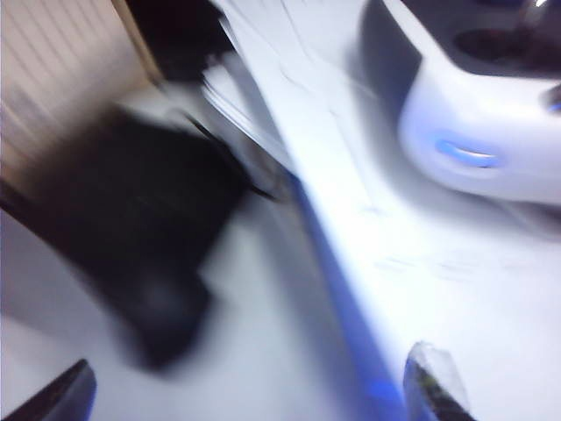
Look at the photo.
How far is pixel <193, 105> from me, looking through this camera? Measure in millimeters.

391 millimeters

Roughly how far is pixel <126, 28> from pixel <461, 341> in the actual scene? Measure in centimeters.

39.1 centimeters

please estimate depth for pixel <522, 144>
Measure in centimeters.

12.4 centimeters

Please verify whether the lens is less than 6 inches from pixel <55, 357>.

no

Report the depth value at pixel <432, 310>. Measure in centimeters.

12.3 centimeters

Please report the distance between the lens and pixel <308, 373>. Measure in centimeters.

22.2 centimeters

